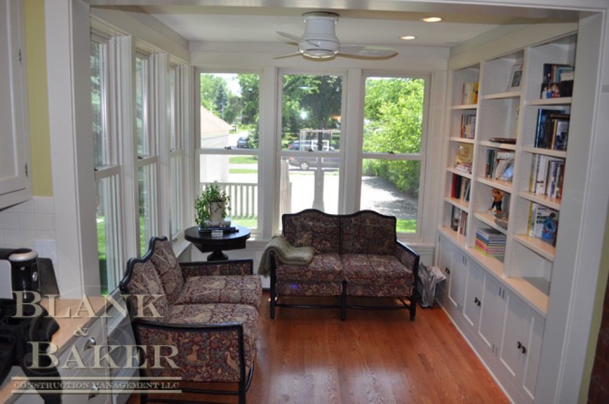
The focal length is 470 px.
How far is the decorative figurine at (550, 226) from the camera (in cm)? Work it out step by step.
Endpoints: (552, 212), (548, 243)
True span ≈ 22.4 cm
Span in pixels = √((552 - 548)² + (243 - 212)²) = 31 px
Depth = focal length · true span / span in pixels = 470 · 22.4 / 31 = 339.6 cm
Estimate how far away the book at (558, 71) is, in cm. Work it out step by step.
Endpoints: (542, 73), (573, 73)
True span ≈ 21.1 cm
Span in pixels = 573 - 542 = 31 px
Depth = focal length · true span / span in pixels = 470 · 21.1 / 31 = 319.9 cm
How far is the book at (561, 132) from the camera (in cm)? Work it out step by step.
Endpoints: (561, 114), (558, 150)
True span ≈ 23.4 cm
Span in pixels = √((561 - 558)² + (150 - 114)²) = 36 px
Depth = focal length · true span / span in pixels = 470 · 23.4 / 36 = 305.5 cm
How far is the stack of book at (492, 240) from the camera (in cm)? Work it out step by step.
Endpoints: (475, 242), (506, 242)
True span ≈ 26.7 cm
Span in pixels = 506 - 475 = 31 px
Depth = focal length · true span / span in pixels = 470 · 26.7 / 31 = 404.8 cm
